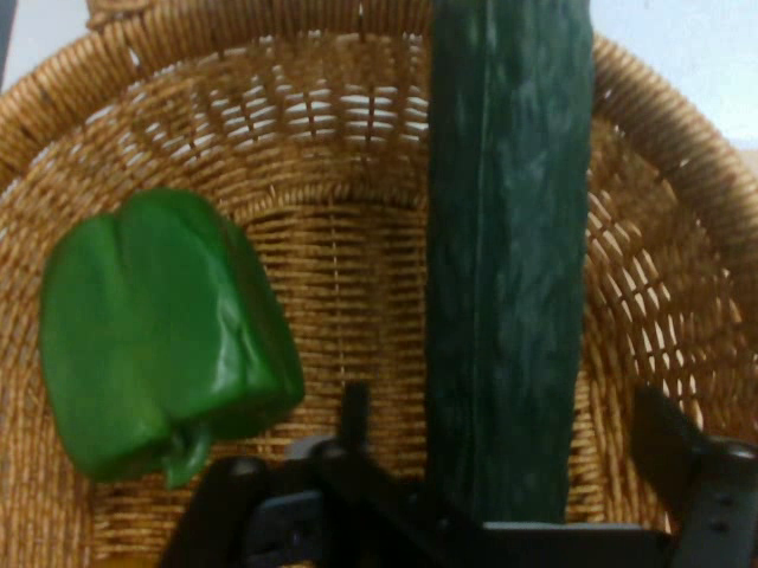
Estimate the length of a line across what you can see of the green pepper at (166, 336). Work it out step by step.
True size ≈ 7.2 cm
Endpoints: (46, 390), (271, 290)
Apparent size = sqrt((271 - 46)^2 + (390 - 290)^2) = 246 px
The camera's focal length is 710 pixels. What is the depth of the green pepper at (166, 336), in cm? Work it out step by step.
Depth = focal length * true size / apparent size = 710 * 7.2 / 246 = 20.8 cm
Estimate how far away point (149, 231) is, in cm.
20.9
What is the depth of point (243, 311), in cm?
20.2
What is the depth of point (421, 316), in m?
0.255
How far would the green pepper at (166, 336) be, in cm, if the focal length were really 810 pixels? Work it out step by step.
Depth = focal length * true size / apparent size = 810 * 7.2 / 246 = 23.7 cm
